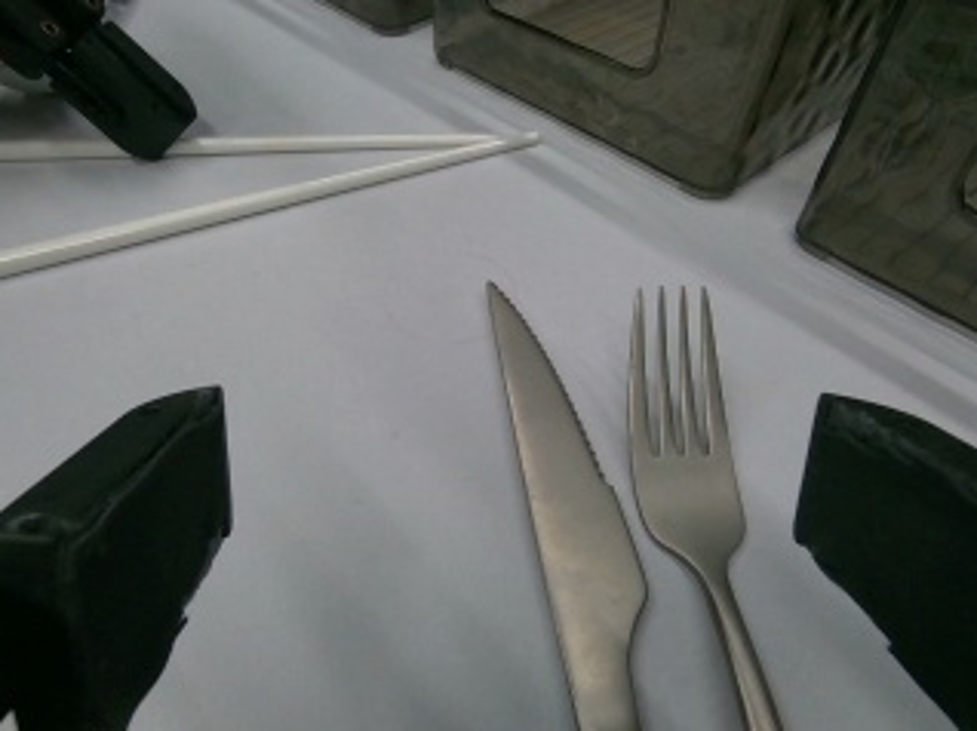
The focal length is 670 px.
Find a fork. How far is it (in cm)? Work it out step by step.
Location: (683, 465)
Endpoints: (648, 524), (741, 508)
Size in the image = √((741 - 648)² + (524 - 508)²) = 94 px
True size ≈ 2.2 cm
Distance from the camera = focal length × true size / size in the image = 670 × 2.2 / 94 = 15.7 cm
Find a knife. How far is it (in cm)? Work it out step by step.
Location: (582, 535)
Endpoints: (533, 515), (615, 497)
Size in the image = √((615 - 533)² + (515 - 497)²) = 84 px
True size ≈ 1.9 cm
Distance from the camera = focal length × true size / size in the image = 670 × 1.9 / 84 = 15.2 cm
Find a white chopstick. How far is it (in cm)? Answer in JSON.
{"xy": [274, 198], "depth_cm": 23.2}
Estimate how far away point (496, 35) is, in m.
0.259
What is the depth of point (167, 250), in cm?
21.7
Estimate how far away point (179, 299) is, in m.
0.202
